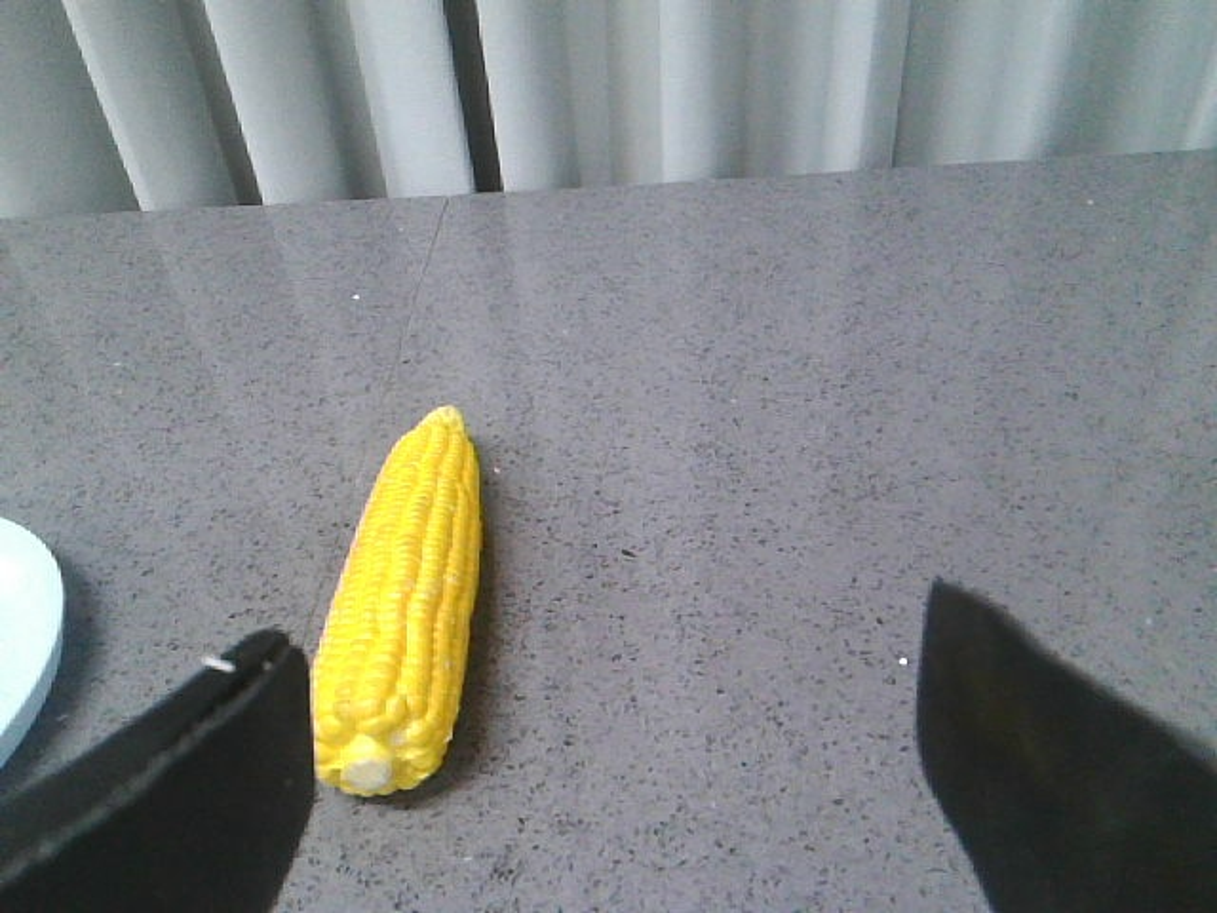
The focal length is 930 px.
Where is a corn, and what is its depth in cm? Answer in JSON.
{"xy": [394, 638], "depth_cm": 29.0}
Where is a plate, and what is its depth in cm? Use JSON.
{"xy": [31, 584], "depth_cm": 36.6}
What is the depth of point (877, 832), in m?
0.284
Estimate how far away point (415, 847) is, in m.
0.290
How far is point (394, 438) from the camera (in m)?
0.450
